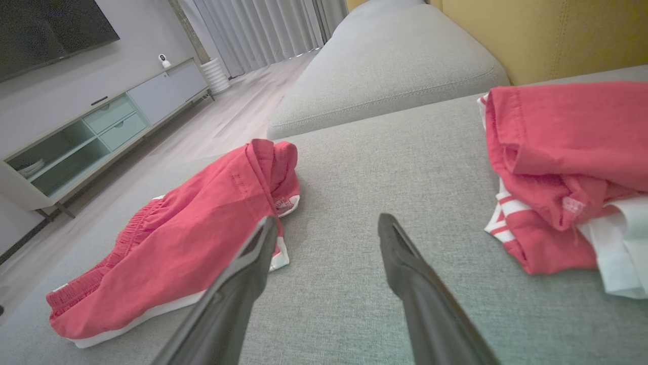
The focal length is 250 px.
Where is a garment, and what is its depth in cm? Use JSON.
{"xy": [177, 244], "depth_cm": 20.5}
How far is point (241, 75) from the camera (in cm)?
377.1
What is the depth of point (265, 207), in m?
0.211
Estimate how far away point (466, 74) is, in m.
0.481
